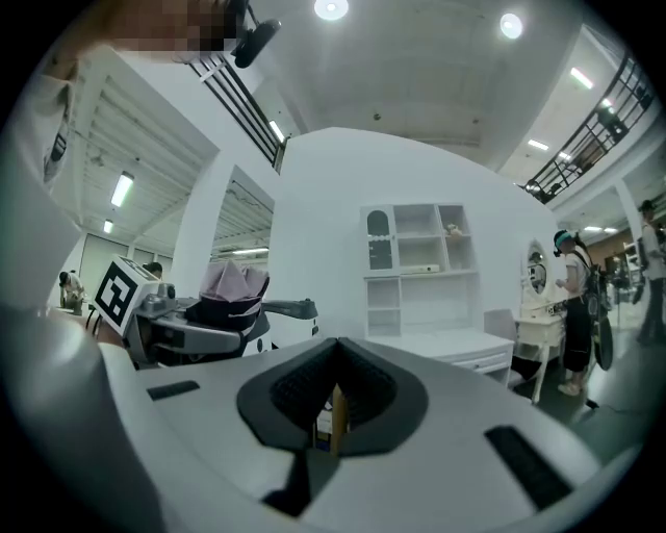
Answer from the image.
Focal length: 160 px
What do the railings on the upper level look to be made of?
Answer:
They look like dark-painted metal.
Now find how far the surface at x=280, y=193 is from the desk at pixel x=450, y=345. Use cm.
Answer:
~243 cm
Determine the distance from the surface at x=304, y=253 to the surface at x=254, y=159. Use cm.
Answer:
~126 cm
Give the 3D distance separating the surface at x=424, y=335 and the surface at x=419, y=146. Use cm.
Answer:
~220 cm
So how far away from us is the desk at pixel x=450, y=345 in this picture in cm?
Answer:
~83 cm
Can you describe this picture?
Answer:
A wide fisheye view from behind a dark gripper shows a large indoor space with white walls, a white desk with shelves, and several people working around the room.
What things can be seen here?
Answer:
A dark gripper, a white desk with shelves, a black-and-white marker cube, a mirror, ceiling lights, railings and several people.
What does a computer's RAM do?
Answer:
It temporarily holds the data and programs the computer is using so they can be reached quickly.
